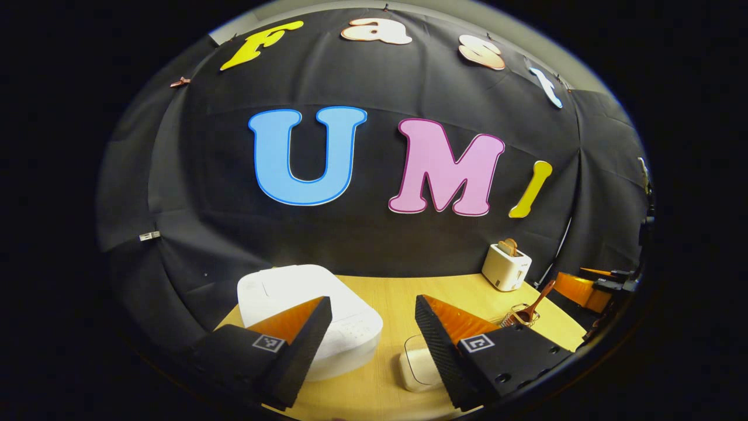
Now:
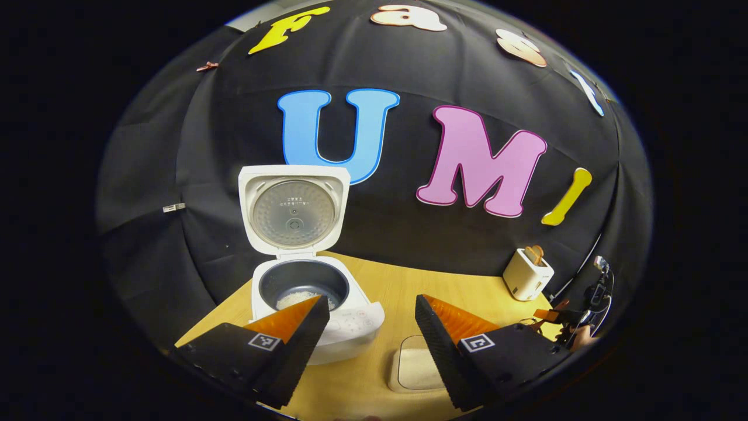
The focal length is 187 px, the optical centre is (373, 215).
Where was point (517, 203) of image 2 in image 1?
[483, 202]
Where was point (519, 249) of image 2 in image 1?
[492, 244]
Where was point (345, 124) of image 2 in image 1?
[316, 142]
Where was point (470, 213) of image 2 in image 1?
[440, 217]
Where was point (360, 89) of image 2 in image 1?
[330, 107]
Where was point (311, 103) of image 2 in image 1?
[282, 122]
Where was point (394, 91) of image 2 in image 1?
[362, 108]
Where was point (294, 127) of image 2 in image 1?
[266, 148]
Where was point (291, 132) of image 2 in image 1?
[262, 153]
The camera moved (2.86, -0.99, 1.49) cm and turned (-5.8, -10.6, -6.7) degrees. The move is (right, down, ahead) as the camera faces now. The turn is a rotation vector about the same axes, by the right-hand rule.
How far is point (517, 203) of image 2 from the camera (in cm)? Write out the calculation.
In image 1: (483, 202)
Lens distortion: too large to triangulate
Depth ≈ 43.2 cm
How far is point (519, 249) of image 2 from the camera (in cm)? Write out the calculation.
In image 1: (492, 244)
Lens distortion: too large to triangulate
Depth ≈ 54.4 cm
